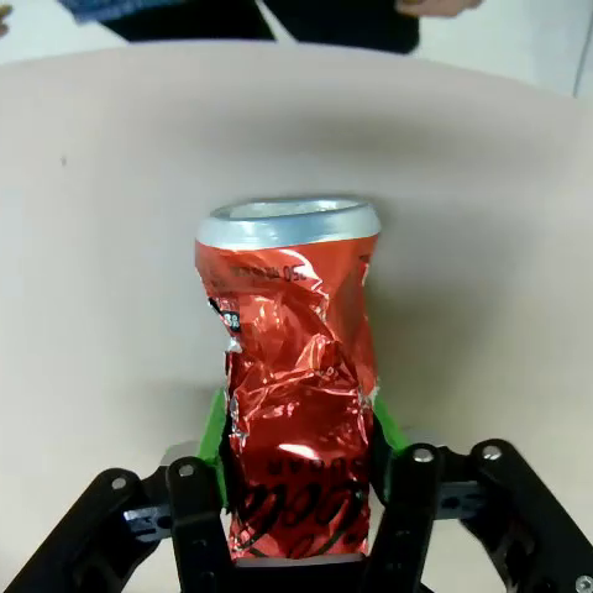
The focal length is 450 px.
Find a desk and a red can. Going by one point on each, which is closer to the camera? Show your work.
Desk: at (32, 309), depth ≈ 14.0 cm
Red can: at (292, 395), depth ≈ 10.9 cm
Comparison: 10.9 < 14.0
Answer: red can
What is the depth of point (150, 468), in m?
0.146
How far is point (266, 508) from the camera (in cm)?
10.7
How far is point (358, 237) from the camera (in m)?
0.110
